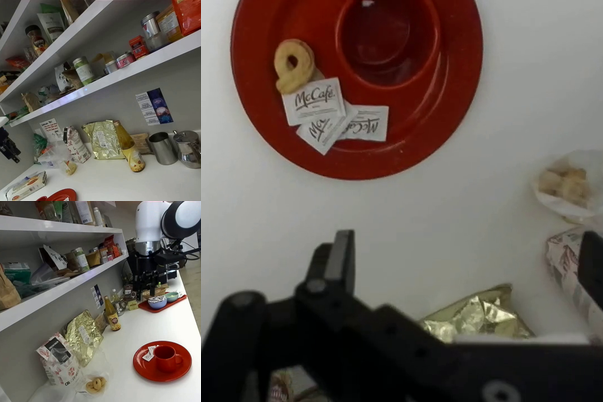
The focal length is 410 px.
which nearer pixel (228,243) vs the mug seen at (387,47) - The mug seen at (387,47)
depth of pixel (540,320) - 65.7 centimetres
pixel (439,360) camera depth - 8.2 centimetres
depth at pixel (537,312) - 64.7 centimetres
distance camera to pixel (311,176) - 49.5 centimetres
